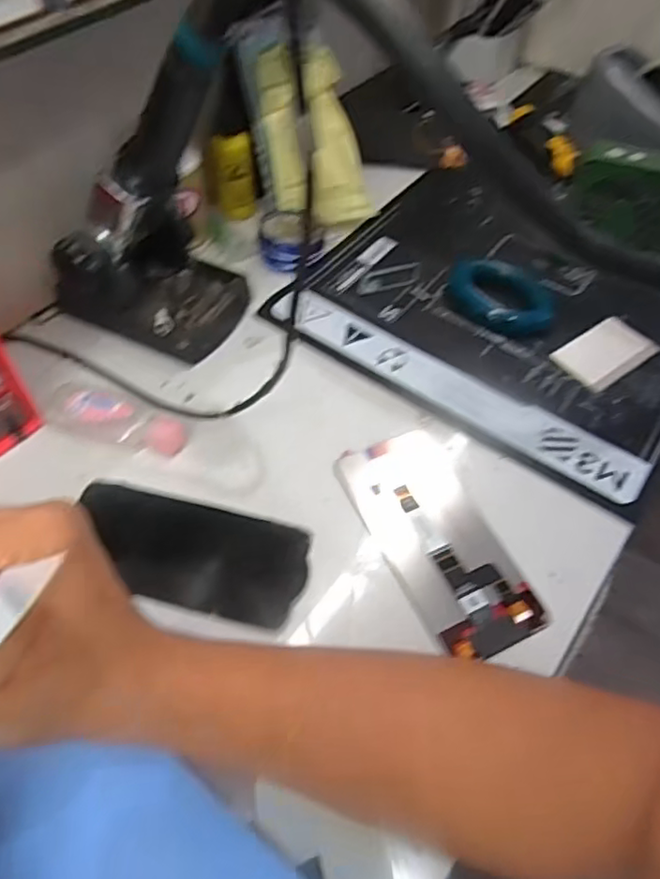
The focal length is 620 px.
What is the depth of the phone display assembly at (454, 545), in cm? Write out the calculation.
Endpoints: (372, 445), (504, 651)
Physical size ≈ 16.1 cm
Size in pixels = √((504 - 372)² + (651 - 445)²) = 245 px
Distance from the camera = focal length × physical size / size in pixels = 620 × 16.1 / 245 = 40.7 cm
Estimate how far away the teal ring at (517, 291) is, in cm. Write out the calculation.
Endpoints: (449, 274), (553, 322)
Physical size ≈ 9.5 cm
Size in pixels = √((553 - 449)² + (322 - 274)²) = 115 px
Distance from the camera = focal length × physical size / size in pixels = 620 × 9.5 / 115 = 51.2 cm
